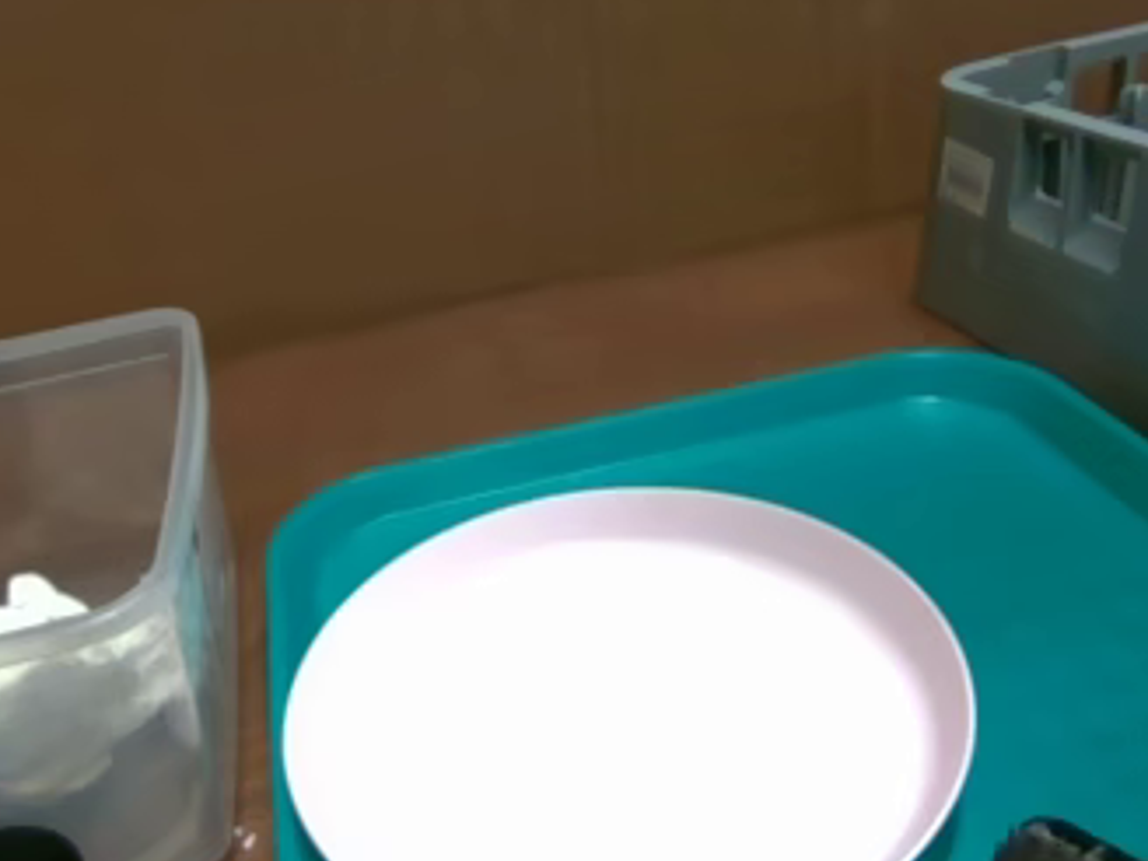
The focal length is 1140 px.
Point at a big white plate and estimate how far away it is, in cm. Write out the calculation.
Pixel: (631, 708)
Endpoints: (285, 738), (971, 738)
Size in pixels = 971 - 285 = 686 px
Actual size: about 18.0 cm
Distance = focal length * actual size / size in pixels = 1140 * 18.0 / 686 = 29.9 cm
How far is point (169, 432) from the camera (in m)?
0.418
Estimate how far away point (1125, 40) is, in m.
0.508
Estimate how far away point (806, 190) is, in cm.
61.7
